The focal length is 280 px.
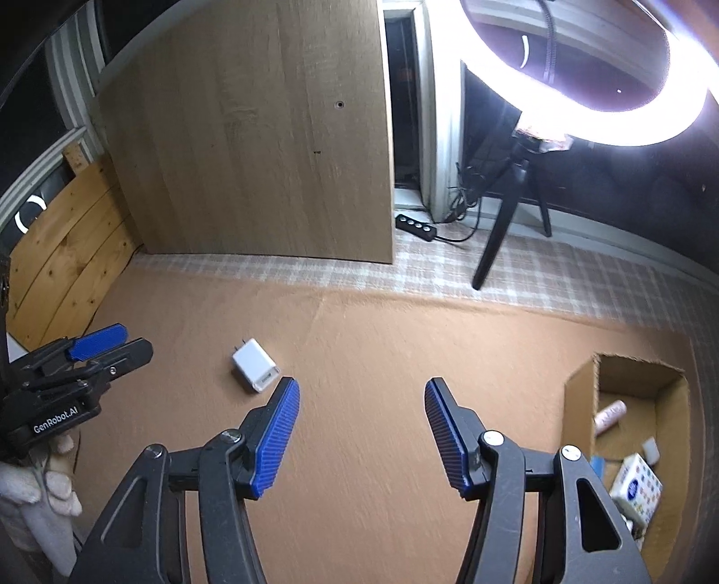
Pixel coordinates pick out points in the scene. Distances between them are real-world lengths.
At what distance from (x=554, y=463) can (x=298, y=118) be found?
0.35 meters

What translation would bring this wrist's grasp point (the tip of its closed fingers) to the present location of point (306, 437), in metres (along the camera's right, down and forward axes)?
(-0.054, 0.087, 0.116)

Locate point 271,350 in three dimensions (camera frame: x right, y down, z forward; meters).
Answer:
(-0.103, 0.046, 0.308)

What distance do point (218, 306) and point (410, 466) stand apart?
1.052 ft

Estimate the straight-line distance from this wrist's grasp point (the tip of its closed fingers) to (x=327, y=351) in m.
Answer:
0.17

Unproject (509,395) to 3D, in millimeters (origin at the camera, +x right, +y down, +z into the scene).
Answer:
(150, 85, 239)

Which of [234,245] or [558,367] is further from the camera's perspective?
[234,245]

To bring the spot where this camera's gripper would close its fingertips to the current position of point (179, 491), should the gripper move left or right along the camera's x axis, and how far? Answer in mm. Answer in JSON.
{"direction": "left", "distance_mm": 55}

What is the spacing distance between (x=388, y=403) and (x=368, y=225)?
0.685 ft

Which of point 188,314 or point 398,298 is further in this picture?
point 188,314

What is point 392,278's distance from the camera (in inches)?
13.79

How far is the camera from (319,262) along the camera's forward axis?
1.262 ft

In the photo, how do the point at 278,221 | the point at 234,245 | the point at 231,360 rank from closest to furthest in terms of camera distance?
the point at 231,360, the point at 278,221, the point at 234,245

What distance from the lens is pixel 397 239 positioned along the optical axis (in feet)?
1.28

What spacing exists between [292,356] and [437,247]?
0.24m

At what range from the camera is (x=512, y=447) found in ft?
0.22

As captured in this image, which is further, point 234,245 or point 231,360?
point 234,245

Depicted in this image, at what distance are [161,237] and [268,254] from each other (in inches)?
10.54

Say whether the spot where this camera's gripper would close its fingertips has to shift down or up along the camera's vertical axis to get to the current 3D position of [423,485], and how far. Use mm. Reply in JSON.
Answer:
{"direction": "down", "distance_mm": 118}

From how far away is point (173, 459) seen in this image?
0.06 m

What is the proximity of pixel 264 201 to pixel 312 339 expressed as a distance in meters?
0.20

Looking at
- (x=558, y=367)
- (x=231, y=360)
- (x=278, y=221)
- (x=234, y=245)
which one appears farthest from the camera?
(x=234, y=245)

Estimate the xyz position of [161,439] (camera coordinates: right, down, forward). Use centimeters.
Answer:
(-24.8, 16.0, 25.0)

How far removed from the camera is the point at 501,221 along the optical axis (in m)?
0.28

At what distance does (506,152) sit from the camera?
257 mm

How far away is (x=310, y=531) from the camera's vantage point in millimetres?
189

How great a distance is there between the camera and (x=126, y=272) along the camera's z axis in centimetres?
47.1
